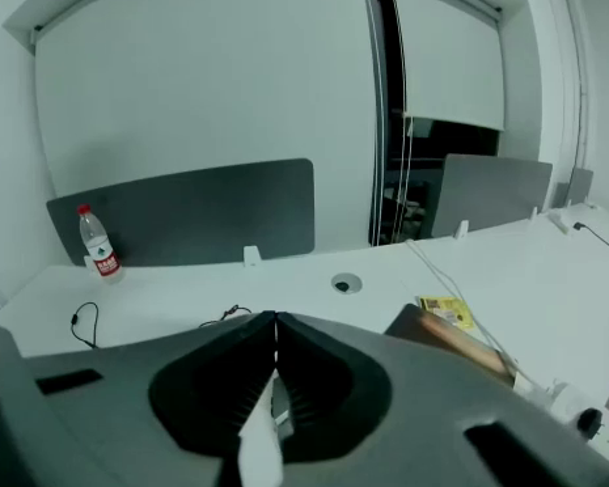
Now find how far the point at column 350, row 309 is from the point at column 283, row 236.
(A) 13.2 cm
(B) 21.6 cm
(B) 21.6 cm
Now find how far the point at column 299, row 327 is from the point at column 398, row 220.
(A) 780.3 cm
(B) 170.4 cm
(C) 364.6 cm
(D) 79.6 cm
(D) 79.6 cm
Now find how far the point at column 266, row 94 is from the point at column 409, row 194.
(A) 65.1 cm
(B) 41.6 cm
(A) 65.1 cm
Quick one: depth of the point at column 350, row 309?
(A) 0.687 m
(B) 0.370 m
(B) 0.370 m
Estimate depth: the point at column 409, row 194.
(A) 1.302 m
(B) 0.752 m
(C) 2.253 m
(B) 0.752 m
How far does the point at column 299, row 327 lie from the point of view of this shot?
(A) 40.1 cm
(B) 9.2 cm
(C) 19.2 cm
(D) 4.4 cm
(B) 9.2 cm
